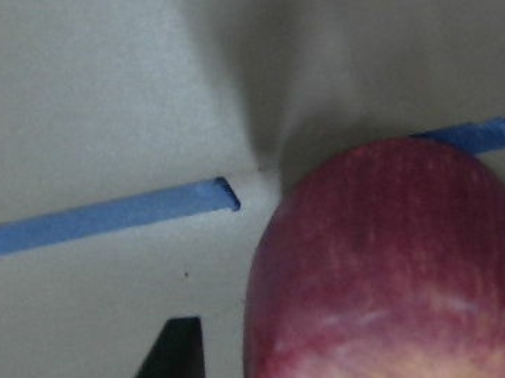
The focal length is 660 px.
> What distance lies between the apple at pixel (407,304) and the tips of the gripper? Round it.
About 5 centimeters
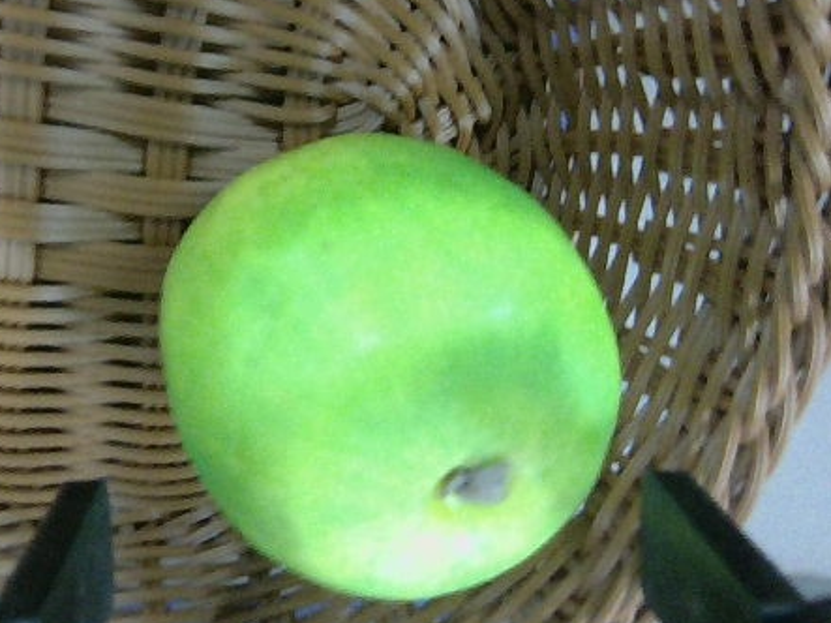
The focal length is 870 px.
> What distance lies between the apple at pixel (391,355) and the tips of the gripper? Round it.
About 4 centimeters
